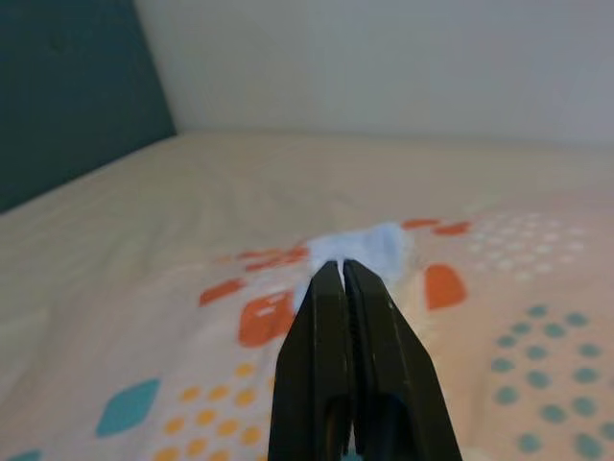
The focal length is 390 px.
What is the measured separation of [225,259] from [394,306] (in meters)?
0.205

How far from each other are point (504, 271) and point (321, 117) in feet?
2.288

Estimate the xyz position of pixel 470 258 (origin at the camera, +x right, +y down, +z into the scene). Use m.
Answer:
(0.079, 0.016, 0.187)

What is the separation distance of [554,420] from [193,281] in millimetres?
189

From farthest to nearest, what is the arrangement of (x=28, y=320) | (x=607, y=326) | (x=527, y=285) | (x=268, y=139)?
(x=268, y=139) > (x=28, y=320) > (x=527, y=285) > (x=607, y=326)

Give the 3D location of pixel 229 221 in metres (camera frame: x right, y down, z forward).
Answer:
(-0.115, -0.007, 0.578)

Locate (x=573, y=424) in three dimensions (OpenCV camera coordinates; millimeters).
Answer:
(82, 61, 120)

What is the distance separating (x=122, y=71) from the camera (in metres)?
0.844

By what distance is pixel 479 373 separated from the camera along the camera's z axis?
13.7cm

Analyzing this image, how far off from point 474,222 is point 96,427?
20.9 centimetres

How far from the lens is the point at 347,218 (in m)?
0.540

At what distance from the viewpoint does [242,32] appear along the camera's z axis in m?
0.809

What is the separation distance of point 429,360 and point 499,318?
97 millimetres

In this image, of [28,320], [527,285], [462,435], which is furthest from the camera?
[28,320]

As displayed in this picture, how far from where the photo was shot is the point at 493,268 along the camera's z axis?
0.584 feet

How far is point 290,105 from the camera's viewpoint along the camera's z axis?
0.839m

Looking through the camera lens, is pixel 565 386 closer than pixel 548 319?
Yes

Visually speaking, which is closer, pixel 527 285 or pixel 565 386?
pixel 565 386

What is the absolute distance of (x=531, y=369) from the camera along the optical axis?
0.135m

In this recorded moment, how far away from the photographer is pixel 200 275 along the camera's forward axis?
0.806 feet

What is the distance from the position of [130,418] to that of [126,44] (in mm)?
898

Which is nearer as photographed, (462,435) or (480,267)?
(462,435)

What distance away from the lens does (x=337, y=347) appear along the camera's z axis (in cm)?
7.4
